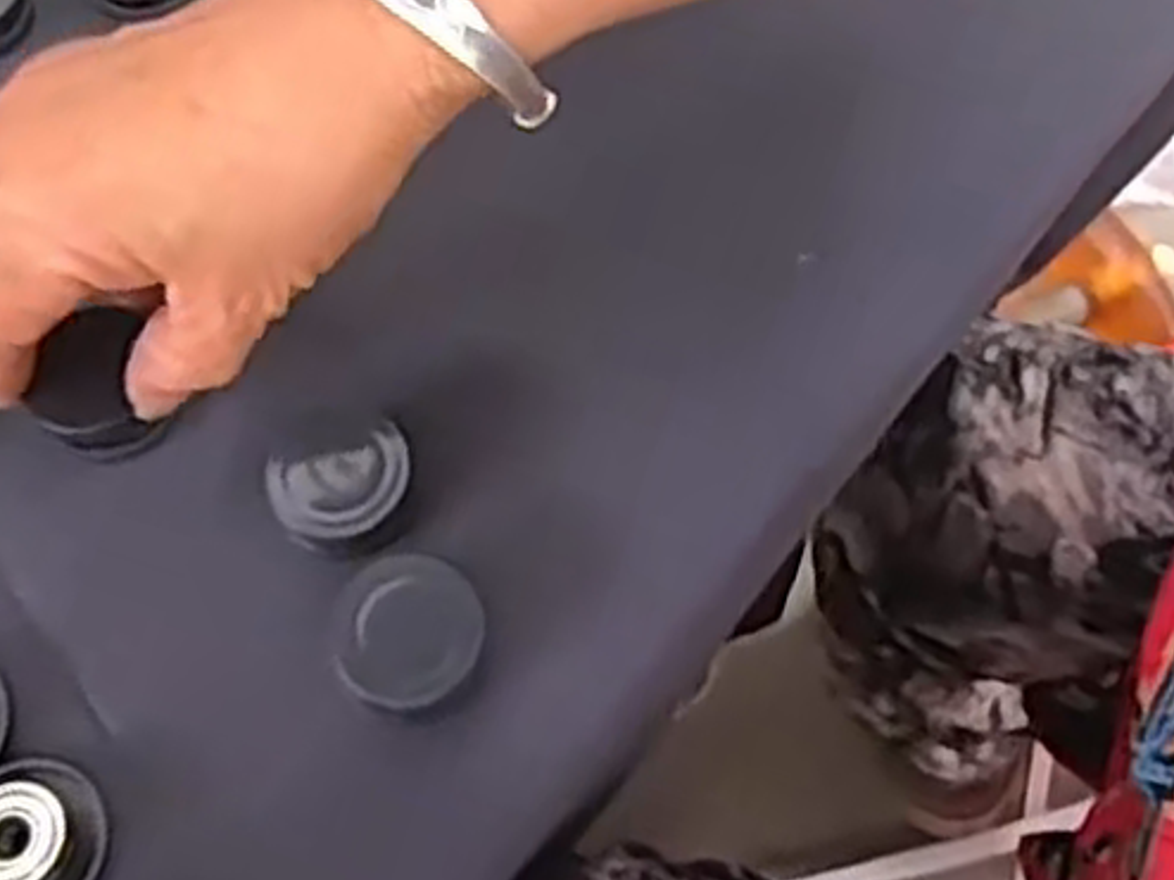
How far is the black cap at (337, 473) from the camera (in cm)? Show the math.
Opposite edges: (263, 481), (411, 481)
Real size: about 3.5 cm
Apparent size = 411 - 263 = 148 px
Focal length: about 1530 px
Distance = focal length * real size / apparent size = 1530 * 3.5 / 148 = 36.2 cm
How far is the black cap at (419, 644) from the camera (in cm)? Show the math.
Opposite edges: (409, 553), (409, 715)
Real size: about 3.6 cm
Apparent size = 715 - 553 = 162 px
Distance = focal length * real size / apparent size = 1530 * 3.6 / 162 = 34.0 cm
